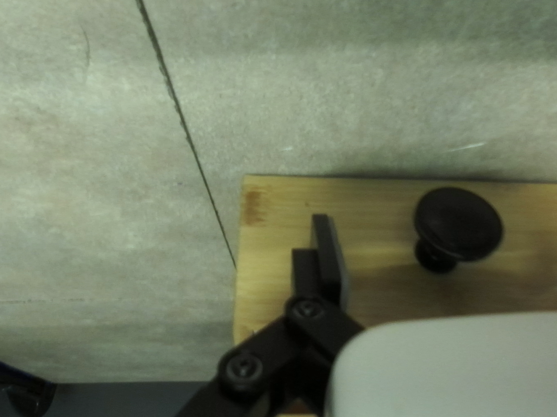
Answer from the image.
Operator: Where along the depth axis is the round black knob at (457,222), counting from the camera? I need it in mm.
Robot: 152
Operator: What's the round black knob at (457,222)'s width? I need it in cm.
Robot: 2.9
